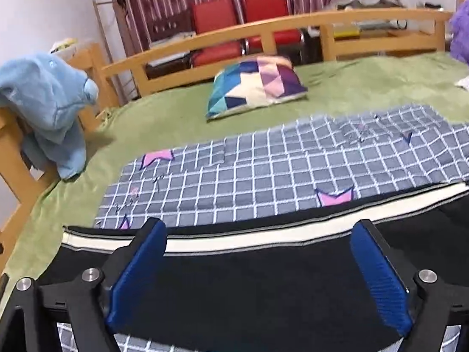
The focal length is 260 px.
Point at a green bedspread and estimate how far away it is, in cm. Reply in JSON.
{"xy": [168, 119], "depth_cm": 98.1}
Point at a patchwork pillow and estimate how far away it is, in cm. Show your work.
Location: (265, 80)
Opposite edges: (211, 93), (295, 73)
Apparent size = sqrt((295 - 211)^2 + (93 - 73)^2) = 86 px
True size ≈ 31.3 cm
Depth = focal length * true size / apparent size = 260 * 31.3 / 86 = 94.6 cm
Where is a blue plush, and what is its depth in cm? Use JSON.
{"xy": [38, 86], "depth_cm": 58.5}
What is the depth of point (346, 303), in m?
0.31
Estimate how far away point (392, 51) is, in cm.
112.1
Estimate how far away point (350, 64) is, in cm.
105.8
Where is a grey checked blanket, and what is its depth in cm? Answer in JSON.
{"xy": [314, 161], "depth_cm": 58.3}
